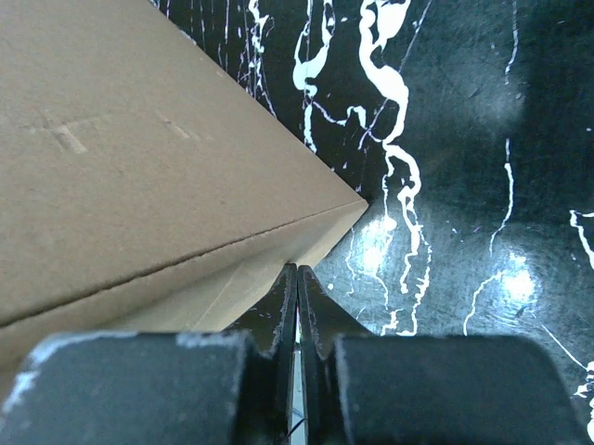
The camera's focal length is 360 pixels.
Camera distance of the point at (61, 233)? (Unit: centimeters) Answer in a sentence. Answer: From the lens, the point at (61, 233) is about 7.5cm away.
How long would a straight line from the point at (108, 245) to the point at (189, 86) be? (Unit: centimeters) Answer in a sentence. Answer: Going straight from the point at (108, 245) to the point at (189, 86) covers 11.5cm.
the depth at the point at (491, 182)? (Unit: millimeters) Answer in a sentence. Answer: The camera sees the point at (491, 182) at a depth of 161mm.
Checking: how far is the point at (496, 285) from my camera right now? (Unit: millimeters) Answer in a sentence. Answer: The range from the camera to the point at (496, 285) is 173mm.
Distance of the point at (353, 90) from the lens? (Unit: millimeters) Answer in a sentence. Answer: The range from the camera to the point at (353, 90) is 183mm.
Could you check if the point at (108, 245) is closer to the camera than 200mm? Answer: Yes
